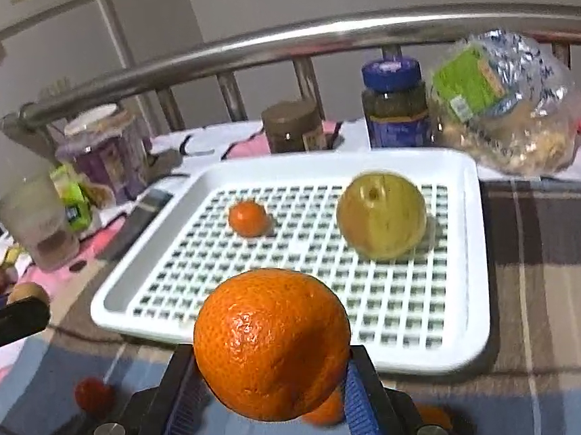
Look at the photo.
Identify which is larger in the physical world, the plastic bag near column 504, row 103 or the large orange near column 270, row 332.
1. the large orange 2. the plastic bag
2
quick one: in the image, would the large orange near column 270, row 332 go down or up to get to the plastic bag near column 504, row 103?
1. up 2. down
1
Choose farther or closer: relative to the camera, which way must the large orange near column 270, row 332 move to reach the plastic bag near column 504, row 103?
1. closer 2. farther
2
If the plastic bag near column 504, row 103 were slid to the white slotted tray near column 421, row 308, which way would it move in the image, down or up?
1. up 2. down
2
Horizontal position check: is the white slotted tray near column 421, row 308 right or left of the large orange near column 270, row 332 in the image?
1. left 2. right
2
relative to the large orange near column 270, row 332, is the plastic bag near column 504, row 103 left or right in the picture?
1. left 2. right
2
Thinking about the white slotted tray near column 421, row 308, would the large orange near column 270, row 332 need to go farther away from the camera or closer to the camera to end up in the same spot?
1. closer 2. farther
2
